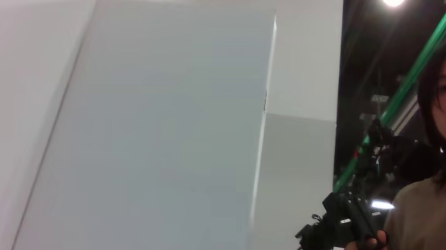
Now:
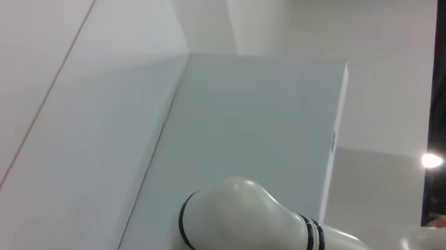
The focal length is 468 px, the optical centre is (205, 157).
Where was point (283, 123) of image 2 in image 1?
[210, 80]
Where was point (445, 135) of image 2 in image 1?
[342, 100]
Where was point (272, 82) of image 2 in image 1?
[195, 34]
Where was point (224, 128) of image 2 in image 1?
[143, 85]
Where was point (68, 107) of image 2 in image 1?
out of view
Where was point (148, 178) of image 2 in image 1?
[52, 146]
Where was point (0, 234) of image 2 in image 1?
out of view
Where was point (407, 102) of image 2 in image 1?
[319, 65]
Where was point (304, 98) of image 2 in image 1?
[232, 52]
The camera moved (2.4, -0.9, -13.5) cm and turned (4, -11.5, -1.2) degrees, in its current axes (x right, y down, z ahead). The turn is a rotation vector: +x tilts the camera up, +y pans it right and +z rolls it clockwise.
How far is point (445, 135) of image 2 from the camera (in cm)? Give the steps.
In image 1: (342, 100)
Lens distortion: small
Corrected for the turn = (342, 100) rotated by (-4, 11.5, 1.2) degrees = (452, 134)
Disparity in x = 452 - 445 = 7 px, too small to triangulate
Depth: about 504.6 cm
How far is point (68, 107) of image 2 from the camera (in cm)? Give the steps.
In image 1: out of view, so can't triangulate
Depth: about 74.7 cm
